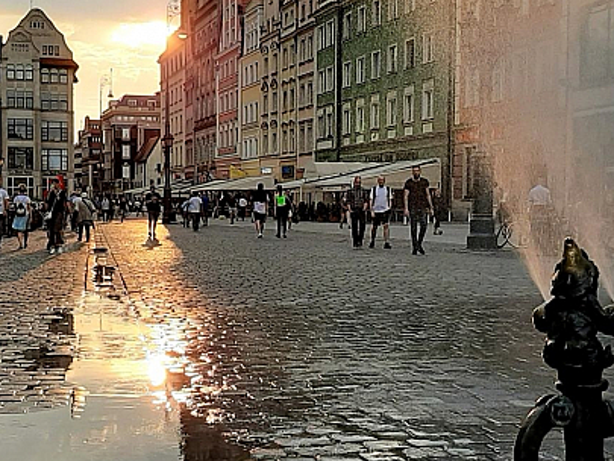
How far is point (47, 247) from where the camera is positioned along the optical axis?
1117 inches

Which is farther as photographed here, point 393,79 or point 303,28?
point 303,28

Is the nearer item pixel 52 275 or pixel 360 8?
pixel 52 275

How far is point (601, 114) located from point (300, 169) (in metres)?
35.1

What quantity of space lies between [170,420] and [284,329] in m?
4.40

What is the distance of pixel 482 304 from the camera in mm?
13051

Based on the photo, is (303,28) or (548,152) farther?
(303,28)

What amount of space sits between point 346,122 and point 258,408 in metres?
58.3

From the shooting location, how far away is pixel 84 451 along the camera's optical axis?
5.32 metres

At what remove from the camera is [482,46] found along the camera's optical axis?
157ft

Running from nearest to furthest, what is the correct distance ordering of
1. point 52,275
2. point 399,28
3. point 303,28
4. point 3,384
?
point 3,384
point 52,275
point 399,28
point 303,28

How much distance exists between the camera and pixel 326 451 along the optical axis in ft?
17.8

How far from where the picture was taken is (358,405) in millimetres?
6620

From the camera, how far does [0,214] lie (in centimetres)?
2882

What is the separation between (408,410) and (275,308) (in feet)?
20.0

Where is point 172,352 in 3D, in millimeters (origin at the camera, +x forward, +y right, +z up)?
(8824, -1114, -1007)

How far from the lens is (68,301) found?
43.8 ft

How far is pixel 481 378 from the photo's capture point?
301 inches

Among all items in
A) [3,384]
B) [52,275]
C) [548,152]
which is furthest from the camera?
[548,152]

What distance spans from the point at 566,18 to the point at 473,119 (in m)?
10.1

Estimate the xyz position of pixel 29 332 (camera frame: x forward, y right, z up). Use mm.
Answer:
(10009, -2607, -962)

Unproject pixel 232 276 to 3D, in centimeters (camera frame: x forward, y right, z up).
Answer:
(1786, -124, -77)

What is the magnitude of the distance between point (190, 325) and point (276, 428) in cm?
500
